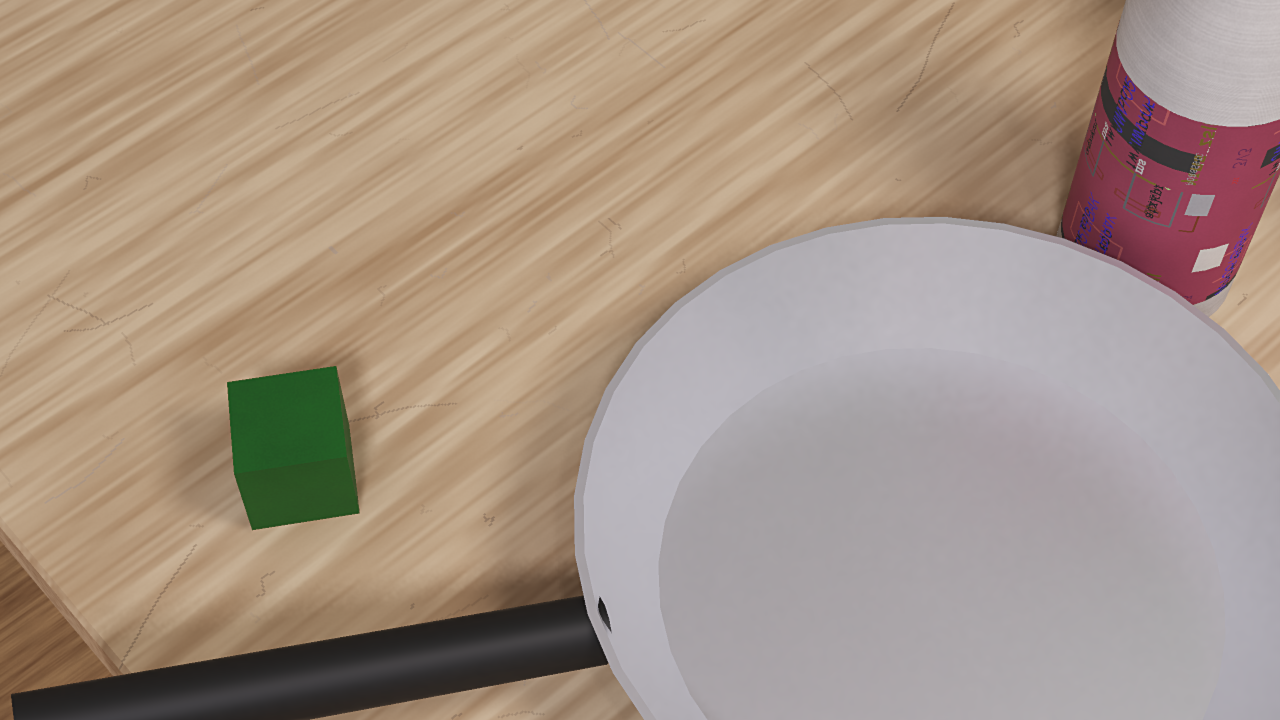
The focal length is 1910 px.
Which is further into the scene, the cube seen at (292,448) or the point at (59,698)?
The cube seen at (292,448).
Which is further into the scene, the point at (282,649) or the point at (1065,70)?
The point at (1065,70).
Which is further into the scene, the point at (755,397) or the point at (1215,12)?
The point at (755,397).
Quick check: how far is the point at (282,649) from the cube seen at (292,448)?
9 cm.
